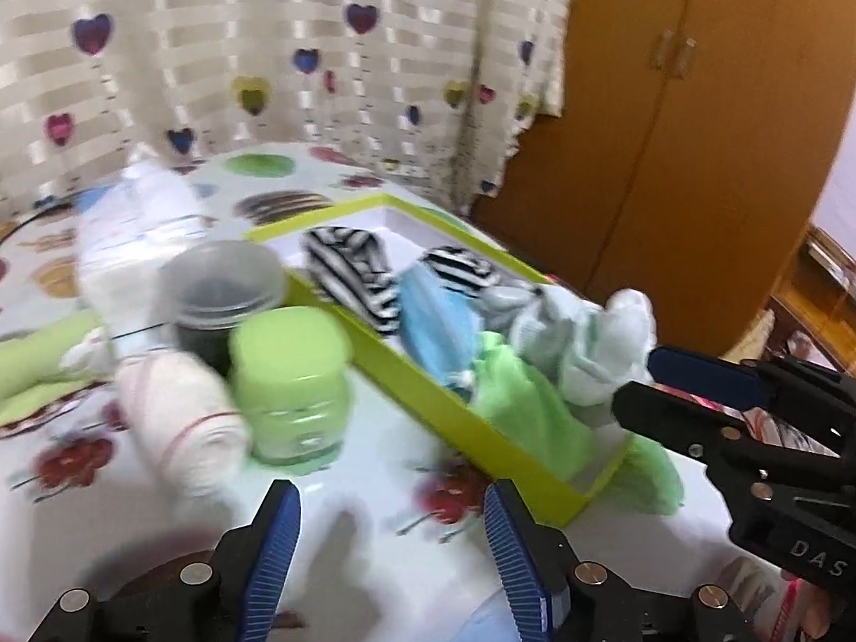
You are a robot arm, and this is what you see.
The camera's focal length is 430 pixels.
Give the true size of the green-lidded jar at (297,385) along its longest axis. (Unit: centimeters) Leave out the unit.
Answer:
7.9
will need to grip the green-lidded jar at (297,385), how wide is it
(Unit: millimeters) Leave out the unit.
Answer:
52
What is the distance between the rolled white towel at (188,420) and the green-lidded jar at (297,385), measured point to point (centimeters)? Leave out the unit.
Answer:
4.7
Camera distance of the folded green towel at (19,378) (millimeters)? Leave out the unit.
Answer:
160
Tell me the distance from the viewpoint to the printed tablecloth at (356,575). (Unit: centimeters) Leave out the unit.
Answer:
17.1
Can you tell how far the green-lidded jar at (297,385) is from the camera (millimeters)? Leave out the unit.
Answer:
167
